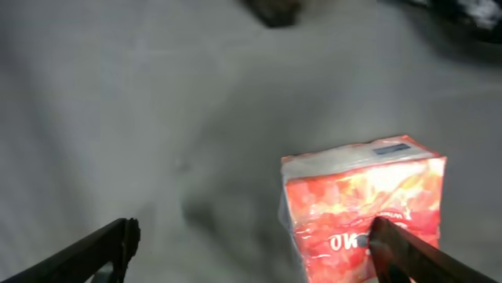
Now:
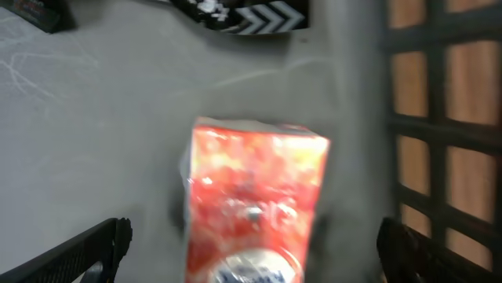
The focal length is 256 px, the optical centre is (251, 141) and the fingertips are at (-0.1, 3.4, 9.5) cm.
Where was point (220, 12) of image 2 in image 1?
[495, 20]
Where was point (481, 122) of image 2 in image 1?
out of view
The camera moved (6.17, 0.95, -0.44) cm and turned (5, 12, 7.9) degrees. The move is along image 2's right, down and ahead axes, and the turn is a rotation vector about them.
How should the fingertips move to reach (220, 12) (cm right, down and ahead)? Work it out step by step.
Match in image 1: (495, 20)
Lens distortion: small
Corrected for the turn = (495, 20) rotated by (-5, -12, -7.9) degrees = (389, 38)
Parallax in x = 389 - 220 = 169 px
Pixels from centre = 389 - 251 = 138 px
Depth = (focal length × move right - pixels from centre × move ahead) / parallax = (256 × 6.17 - 138 × (-0.44)) / 169 = (1579.52 - (-60.72)) / 169 = 1640.24 / 169 = 9.7 cm
Right of the camera = (x - centre x) × depth / focal length = (220 - 251) × 9.7 / 256 = -1.2 cm
Down from the camera = (y - centre y) × depth / focal length = (12 - 141) × 9.7 / 256 = -4.9 cm
Offset = (right, down, depth) - fingertips = (-1.2, -4.9, 9.7) - (-0.1, 3.4, 9.5) = (-1.1, -8.3, 0.2) cm
Between the fingers? no
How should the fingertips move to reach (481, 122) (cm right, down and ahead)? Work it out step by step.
Match in image 1: out of view, so can't triangulate
Estimated depth ≈ 8.1 cm
Right of the camera = (x - centre x) × depth / focal length = (481 - 251) × 8.1 / 256 = 7.3 cm
Down from the camera = (y - centre y) × depth / focal length = (122 - 141) × 8.1 / 256 = -0.6 cm
Offset = (right, down, depth) - fingertips = (7.3, -0.6, 8.1) - (-0.1, 3.4, 9.5) = (7.4, -4.0, -1.4) cm
Between the fingers? no
